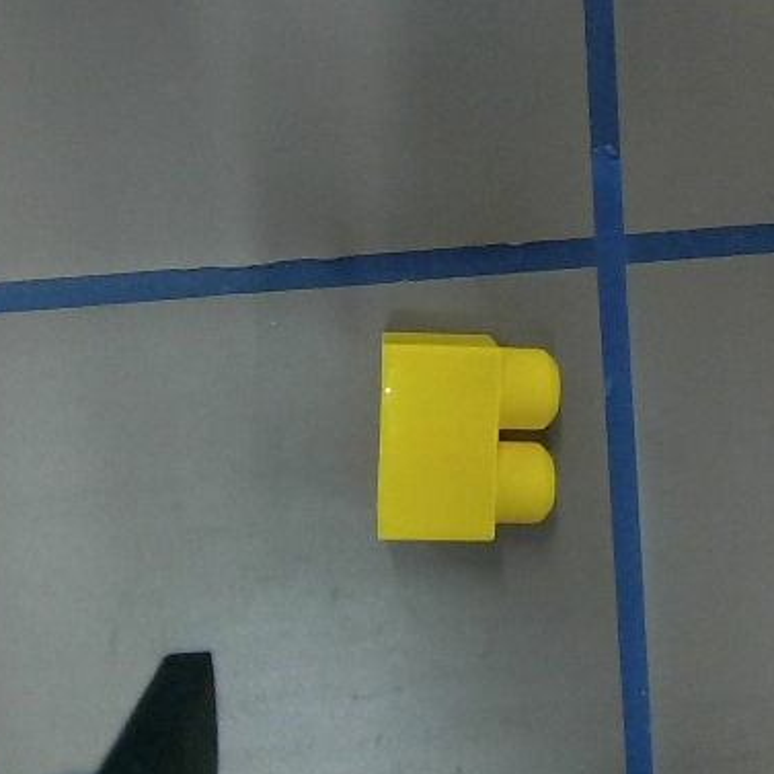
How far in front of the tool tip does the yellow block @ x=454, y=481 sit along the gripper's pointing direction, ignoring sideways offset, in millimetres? 139 millimetres
